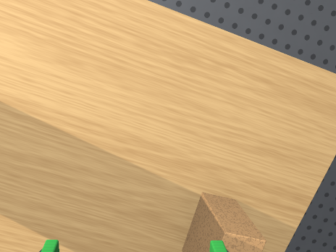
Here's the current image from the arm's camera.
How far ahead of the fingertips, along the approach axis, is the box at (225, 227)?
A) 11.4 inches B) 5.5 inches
B)
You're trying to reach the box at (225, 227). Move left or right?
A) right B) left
A)
